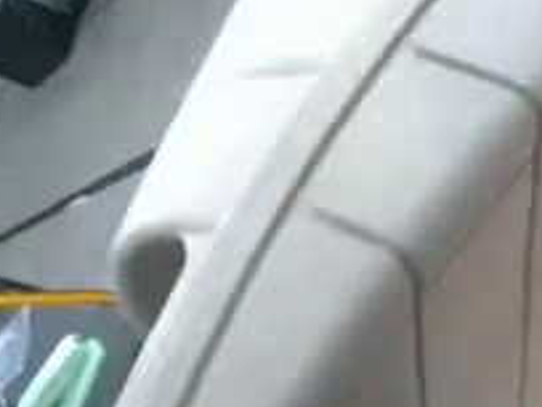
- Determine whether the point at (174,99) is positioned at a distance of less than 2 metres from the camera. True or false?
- False
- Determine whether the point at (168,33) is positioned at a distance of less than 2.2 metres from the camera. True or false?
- False
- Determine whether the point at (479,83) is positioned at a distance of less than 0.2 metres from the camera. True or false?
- True
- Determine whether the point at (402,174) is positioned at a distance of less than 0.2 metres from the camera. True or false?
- True
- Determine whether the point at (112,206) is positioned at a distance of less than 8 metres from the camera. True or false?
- True
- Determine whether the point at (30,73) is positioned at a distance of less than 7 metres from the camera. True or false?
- True
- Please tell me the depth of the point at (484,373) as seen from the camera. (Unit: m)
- 0.11 metres
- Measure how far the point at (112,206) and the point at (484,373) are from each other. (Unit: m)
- 3.66 metres
